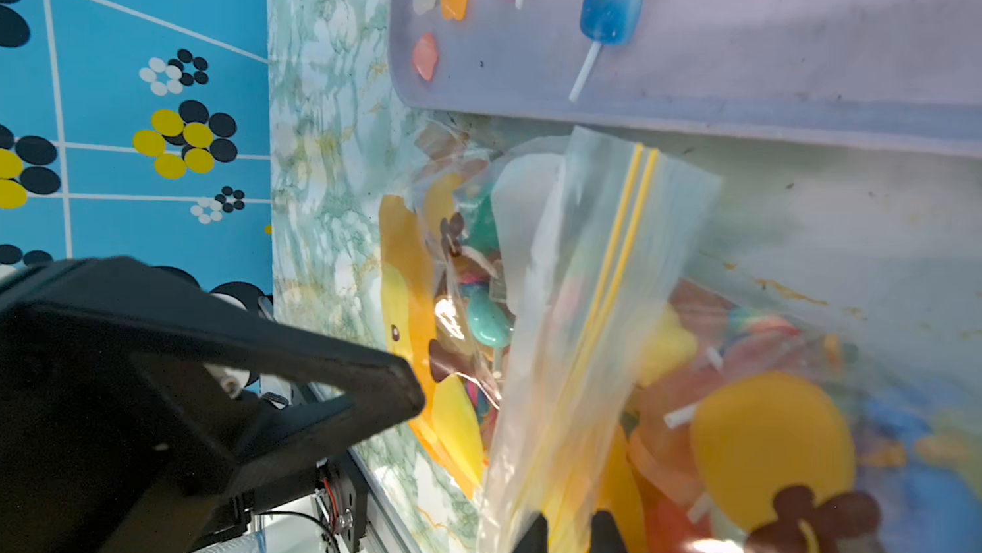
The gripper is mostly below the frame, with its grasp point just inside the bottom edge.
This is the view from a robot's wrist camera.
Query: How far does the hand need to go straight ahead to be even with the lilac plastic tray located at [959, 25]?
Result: Roughly 3.9 cm
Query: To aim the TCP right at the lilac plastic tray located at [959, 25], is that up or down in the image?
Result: Up
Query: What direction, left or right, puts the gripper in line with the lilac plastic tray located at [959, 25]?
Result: Right
